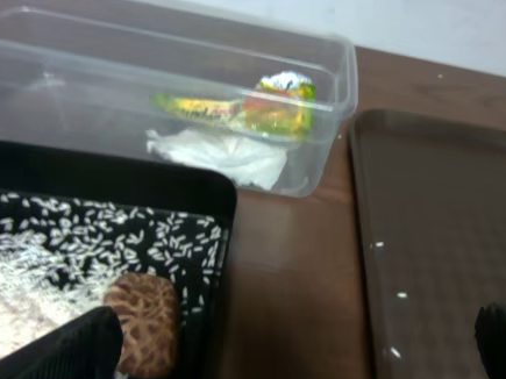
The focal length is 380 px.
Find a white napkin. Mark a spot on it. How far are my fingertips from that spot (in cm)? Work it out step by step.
Where the fingertips would meet: pixel (297, 324), depth ≈ 9.5 cm
White napkin: pixel (226, 154), depth ≈ 29.2 cm
Forward = object depth − fingertip depth = 29.2 − 9.5 = 19.7 cm
Right of the fingertips ≈ -5.6 cm
Down from the fingertips ≈ -6.2 cm
Straight-line distance = √(forward² + right² + down²) = √(19.7² + (-5.6)² + (-6.2)²) = 21.4 cm
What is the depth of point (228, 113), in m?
0.26
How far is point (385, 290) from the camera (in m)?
0.27
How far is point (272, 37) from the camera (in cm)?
34.5
